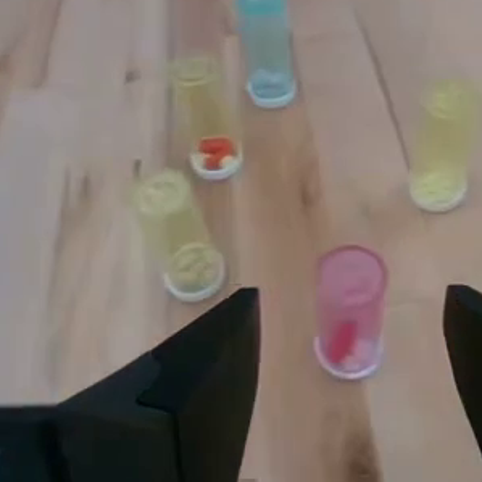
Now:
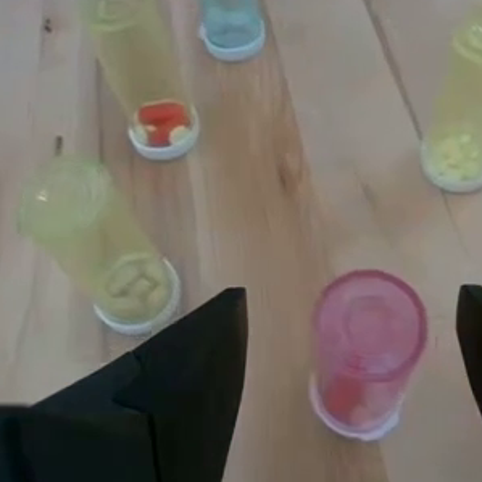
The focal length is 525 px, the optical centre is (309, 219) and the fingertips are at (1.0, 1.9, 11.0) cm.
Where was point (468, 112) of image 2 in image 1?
[440, 154]
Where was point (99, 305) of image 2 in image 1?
[168, 277]
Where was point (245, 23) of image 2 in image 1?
[282, 81]
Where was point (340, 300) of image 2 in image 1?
[334, 265]
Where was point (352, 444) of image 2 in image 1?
[343, 381]
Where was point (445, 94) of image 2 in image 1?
[423, 140]
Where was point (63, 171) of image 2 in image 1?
[161, 176]
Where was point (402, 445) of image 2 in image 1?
[382, 385]
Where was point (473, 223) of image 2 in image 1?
[443, 235]
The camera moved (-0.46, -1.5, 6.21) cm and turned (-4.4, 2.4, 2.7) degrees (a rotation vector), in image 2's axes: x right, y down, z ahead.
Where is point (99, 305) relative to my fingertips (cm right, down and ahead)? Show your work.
In image 1: (168, 277)
Lens distortion: small
Without the rotation = (168, 277) rotated by (4.4, -2.4, -2.7) degrees = (147, 244)
Parallax in y = 244 − 305 = -61 px
Pixels from centre = 244 − 219 = 25 px
Depth = (focal length × move down − pixels from centre × move ahead) ÷ parallax = (525 × (-1.5) − 25 × 6.21) ÷ (-61) = (-787.5 − 155.25) ÷ (-61) = -942.75 ÷ (-61) = 15.5 cm
Right of the camera = (x − centre x) × depth ÷ focal length = (99 − 309) × 15.5 ÷ 525 = -6.2 cm
Down from the camera = (y − centre y) × depth ÷ focal length = (305 − 219) × 15.5 ÷ 525 = 2.5 cm
From the fingertips = (right, down, depth) − fingertips = (-6.2, 2.5, 15.5) − (1.0, 1.9, 11.0) = (-7.2, 0.6, 4.5) cm
If I closed now, would that point be between the fingertips? no
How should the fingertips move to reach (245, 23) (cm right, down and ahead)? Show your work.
In image 1: (282, 81)
Lens distortion: small
Without the rotation = (282, 81) rotated by (4.4, -2.4, -2.7) degrees = (251, 38)
Parallax in y = 38 − 23 = 15 px
Pixels from centre = 38 − 219 = -181 px
Depth = (focal length × move down − pixels from centre × move ahead) ÷ parallax = (525 × (-1.5) − (-181) × 6.21) ÷ 15 = (-787.5 − (-1124.01)) ÷ 15 = 336.51 ÷ 15 = 22.4 cm
Right of the camera = (x − centre x) × depth ÷ focal length = (245 − 309) × 22.4 ÷ 525 = -2.7 cm
Down from the camera = (y − centre y) × depth ÷ focal length = (23 − 219) × 22.4 ÷ 525 = -8.4 cm
From the fingertips = (right, down, depth) − fingertips = (-2.7, -8.4, 22.4) − (1.0, 1.9, 11.0) = (-3.7, -10.3, 11.4) cm
If I closed now, would that point be between the fingertips? no
